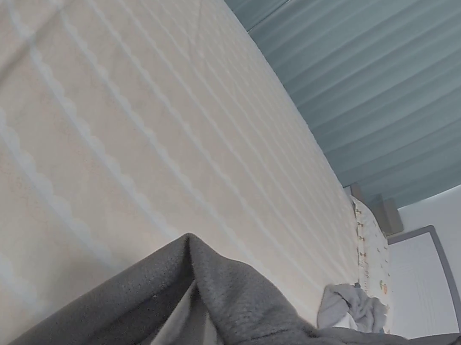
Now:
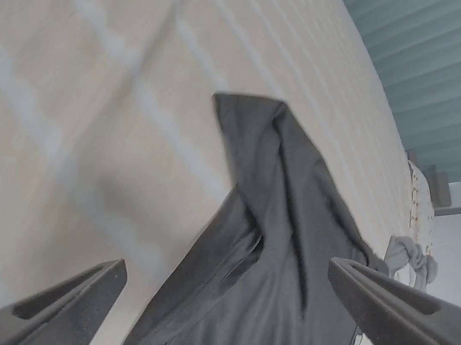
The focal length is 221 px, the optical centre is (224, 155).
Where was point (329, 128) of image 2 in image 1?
[199, 190]
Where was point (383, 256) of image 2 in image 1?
[314, 314]
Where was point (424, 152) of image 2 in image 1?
[368, 183]
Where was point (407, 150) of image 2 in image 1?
[348, 185]
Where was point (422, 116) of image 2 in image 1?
[359, 150]
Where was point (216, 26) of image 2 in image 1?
[34, 103]
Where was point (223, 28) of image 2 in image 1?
[43, 104]
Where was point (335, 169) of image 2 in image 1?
[208, 236]
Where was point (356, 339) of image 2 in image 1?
out of view
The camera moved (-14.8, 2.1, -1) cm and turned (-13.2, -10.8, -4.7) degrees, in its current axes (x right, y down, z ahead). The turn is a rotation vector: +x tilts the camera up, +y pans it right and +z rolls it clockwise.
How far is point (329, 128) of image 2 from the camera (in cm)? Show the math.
In image 1: (199, 190)
Lens distortion: too large to triangulate
Depth by eye: about 34.2 cm
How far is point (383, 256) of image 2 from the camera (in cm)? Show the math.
In image 1: (314, 314)
Lens distortion: too large to triangulate
Depth by eye: about 47.6 cm
